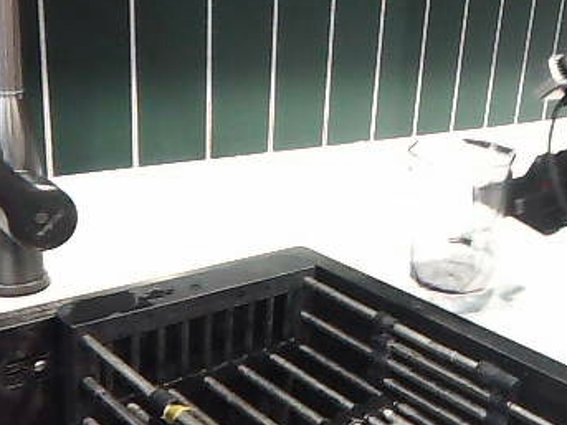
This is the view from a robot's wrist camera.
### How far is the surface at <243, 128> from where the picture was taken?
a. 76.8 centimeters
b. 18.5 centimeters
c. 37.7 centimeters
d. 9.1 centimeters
a. 76.8 centimeters

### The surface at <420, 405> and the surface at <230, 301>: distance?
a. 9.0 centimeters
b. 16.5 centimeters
b. 16.5 centimeters

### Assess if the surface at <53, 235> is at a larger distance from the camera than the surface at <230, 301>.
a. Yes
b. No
b. No

